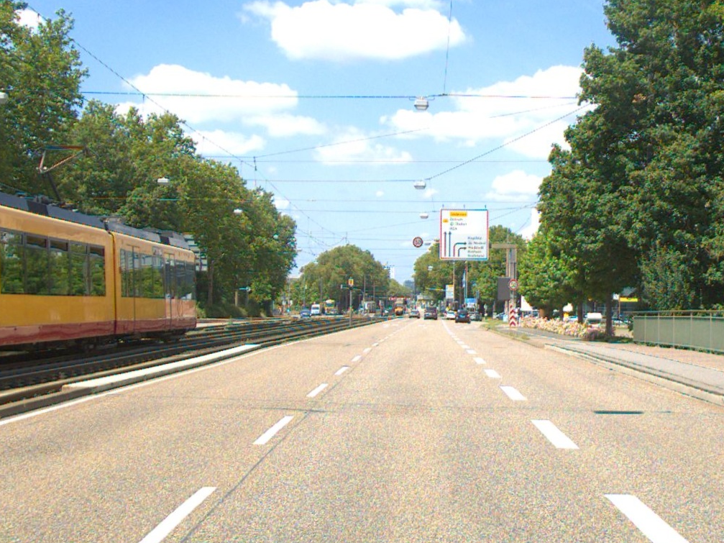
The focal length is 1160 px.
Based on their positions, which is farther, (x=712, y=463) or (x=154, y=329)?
(x=154, y=329)

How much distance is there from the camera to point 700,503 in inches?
352

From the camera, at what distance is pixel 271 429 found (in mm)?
13971

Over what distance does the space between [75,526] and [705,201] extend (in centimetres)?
3811

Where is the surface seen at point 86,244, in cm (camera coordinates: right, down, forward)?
(-724, -65, 3106)

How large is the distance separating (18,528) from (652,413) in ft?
34.2

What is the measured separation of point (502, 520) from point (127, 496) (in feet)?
9.73

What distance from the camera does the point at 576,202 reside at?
4535 cm

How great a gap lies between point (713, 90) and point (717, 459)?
121 feet

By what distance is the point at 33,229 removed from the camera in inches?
1057

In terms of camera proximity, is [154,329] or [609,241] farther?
[609,241]

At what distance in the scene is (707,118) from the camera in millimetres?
43665

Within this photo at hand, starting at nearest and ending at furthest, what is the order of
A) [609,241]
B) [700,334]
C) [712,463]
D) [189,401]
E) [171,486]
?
[171,486] → [712,463] → [189,401] → [700,334] → [609,241]

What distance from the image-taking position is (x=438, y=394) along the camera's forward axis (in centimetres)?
1929

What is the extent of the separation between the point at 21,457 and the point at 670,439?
23.3ft

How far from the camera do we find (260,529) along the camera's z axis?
7933 millimetres

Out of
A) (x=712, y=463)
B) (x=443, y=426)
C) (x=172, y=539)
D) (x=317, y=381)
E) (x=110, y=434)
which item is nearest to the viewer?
(x=172, y=539)

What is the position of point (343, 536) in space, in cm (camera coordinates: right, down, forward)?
(-12, 166, 760)

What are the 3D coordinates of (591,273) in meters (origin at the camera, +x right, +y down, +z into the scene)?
(11.72, 0.09, 58.86)

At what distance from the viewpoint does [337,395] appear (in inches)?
734

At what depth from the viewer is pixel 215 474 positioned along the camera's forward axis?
10347mm

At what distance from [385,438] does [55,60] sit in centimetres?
4801

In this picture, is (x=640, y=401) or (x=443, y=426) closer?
(x=443, y=426)
